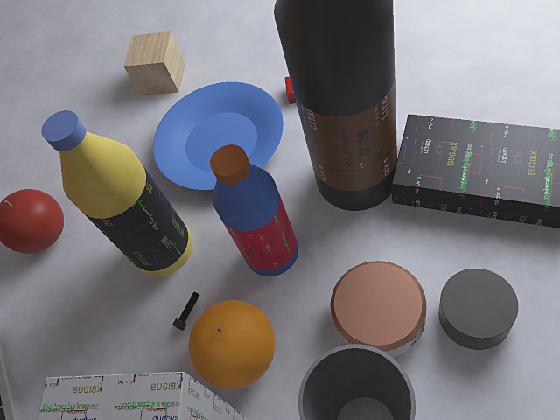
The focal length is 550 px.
lens-to-bolt near x=185, y=312 distance - 55.2 cm.
lens-to-bottle near x=118, y=196 distance - 46.3 cm.
lens-to-point at x=108, y=38 distance - 80.7 cm.
lens-to-cube near x=155, y=63 distance - 67.9 cm.
